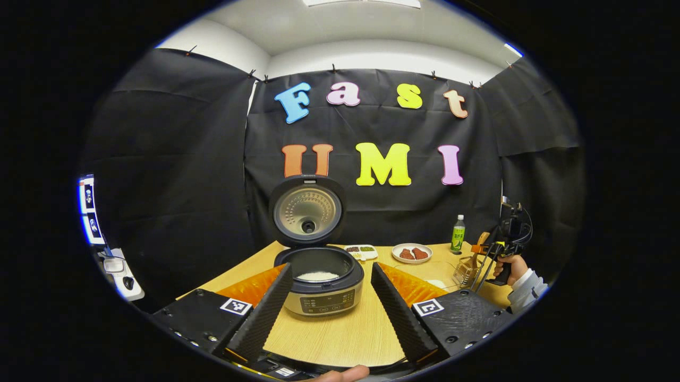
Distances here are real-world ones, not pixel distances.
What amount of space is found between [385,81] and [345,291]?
1.380 meters

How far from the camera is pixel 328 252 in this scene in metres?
0.495

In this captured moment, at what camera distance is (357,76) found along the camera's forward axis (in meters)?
0.963

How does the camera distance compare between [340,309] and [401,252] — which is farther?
[401,252]

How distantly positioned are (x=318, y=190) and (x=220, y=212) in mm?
756

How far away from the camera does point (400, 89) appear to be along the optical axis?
0.949m

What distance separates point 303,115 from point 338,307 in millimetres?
1129

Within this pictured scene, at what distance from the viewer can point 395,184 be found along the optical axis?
963mm

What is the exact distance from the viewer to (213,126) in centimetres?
73.3

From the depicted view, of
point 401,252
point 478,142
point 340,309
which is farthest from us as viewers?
point 478,142

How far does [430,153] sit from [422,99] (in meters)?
0.479

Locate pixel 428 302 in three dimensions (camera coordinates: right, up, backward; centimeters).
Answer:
(5.2, -7.2, -6.8)

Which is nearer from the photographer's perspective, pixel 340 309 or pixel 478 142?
pixel 340 309

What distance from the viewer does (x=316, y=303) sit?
0.980 feet

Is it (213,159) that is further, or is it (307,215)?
(213,159)

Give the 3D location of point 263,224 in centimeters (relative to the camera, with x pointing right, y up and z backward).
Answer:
(-48.8, -23.2, -101.3)

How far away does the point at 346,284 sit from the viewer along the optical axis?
323mm

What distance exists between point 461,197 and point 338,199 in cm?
89.8

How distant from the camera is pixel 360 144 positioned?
970mm

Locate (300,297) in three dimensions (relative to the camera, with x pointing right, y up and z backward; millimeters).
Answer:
(-81, -257, -293)

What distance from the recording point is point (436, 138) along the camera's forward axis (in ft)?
3.055

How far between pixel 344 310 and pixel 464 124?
1.368 m

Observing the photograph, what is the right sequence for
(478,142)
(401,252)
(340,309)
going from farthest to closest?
1. (478,142)
2. (401,252)
3. (340,309)
